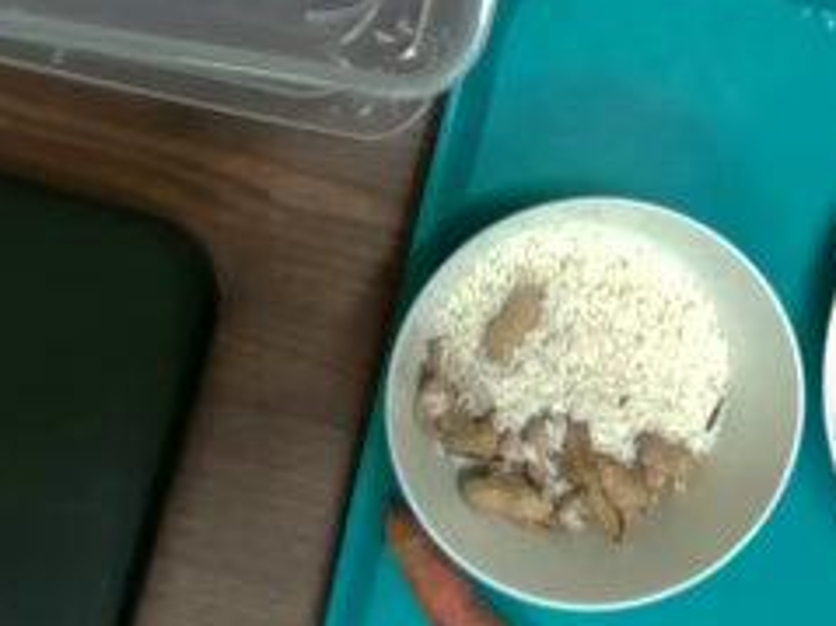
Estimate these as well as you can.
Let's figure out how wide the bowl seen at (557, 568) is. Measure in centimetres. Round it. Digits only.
12
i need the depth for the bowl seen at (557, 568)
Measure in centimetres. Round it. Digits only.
34
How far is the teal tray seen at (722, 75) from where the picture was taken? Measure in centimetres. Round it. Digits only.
36
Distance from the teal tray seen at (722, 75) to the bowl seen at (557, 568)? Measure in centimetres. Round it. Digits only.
16
